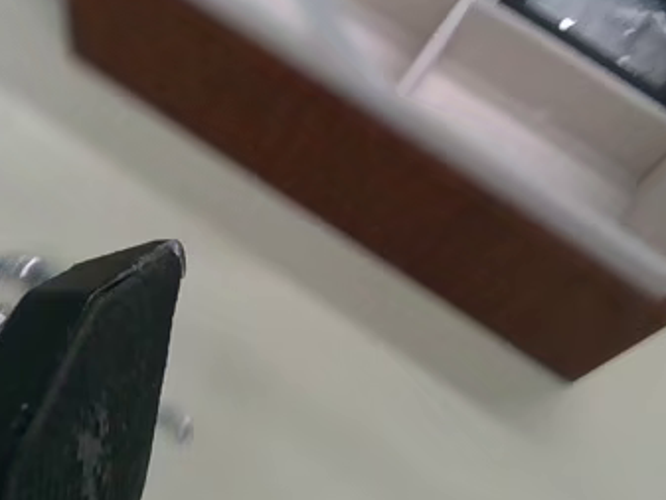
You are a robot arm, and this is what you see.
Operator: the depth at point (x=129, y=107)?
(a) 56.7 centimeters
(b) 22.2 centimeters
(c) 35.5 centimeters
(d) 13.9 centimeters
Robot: (b) 22.2 centimeters
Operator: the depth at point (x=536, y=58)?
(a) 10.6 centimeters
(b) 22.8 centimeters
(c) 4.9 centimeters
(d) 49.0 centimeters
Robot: (b) 22.8 centimeters
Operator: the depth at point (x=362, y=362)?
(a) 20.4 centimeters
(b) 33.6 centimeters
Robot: (a) 20.4 centimeters
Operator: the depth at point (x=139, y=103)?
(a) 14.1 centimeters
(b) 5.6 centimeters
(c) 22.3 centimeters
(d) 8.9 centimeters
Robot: (c) 22.3 centimeters
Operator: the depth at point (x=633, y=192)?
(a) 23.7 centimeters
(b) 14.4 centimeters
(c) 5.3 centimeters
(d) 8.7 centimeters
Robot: (a) 23.7 centimeters
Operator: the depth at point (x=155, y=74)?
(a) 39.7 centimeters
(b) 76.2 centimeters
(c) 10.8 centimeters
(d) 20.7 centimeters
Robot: (d) 20.7 centimeters
